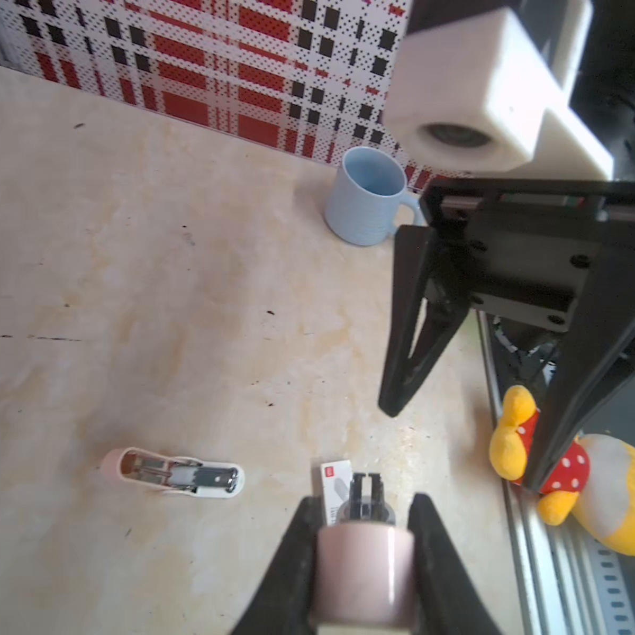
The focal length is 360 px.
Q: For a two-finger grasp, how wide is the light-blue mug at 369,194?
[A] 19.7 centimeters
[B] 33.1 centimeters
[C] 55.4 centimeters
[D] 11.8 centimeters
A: [D]
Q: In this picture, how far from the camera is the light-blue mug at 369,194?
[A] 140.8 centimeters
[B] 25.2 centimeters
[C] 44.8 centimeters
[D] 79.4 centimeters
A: [C]
